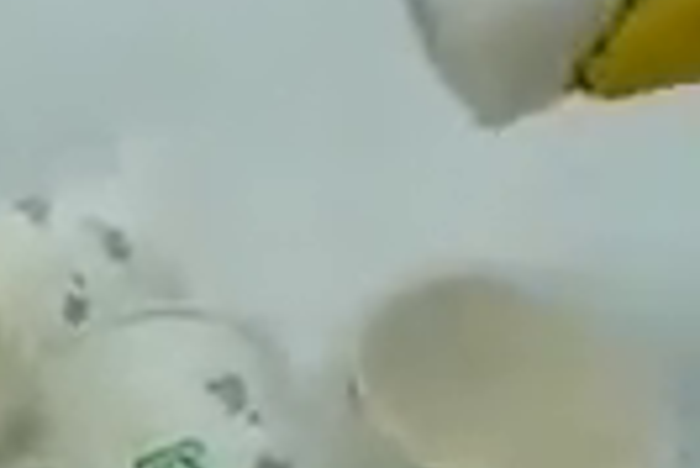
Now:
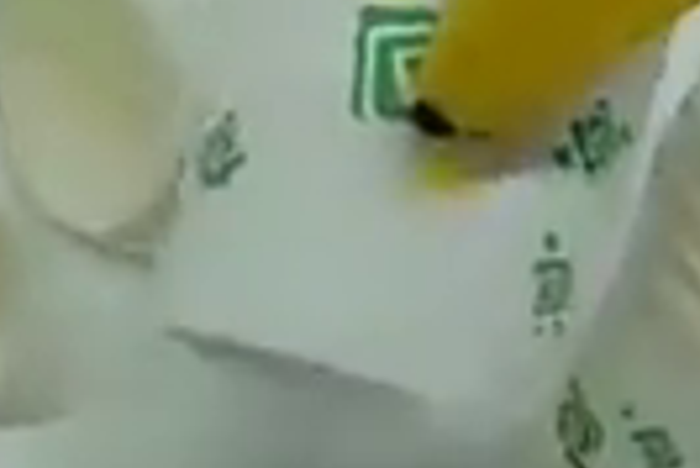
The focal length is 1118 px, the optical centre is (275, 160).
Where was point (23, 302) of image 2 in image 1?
out of view
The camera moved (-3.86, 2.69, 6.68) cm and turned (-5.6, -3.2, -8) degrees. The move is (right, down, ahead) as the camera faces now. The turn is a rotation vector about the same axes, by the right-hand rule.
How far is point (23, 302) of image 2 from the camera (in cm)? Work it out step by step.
Match in image 1: out of view, so can't triangulate
Estimated depth ≈ 19.8 cm
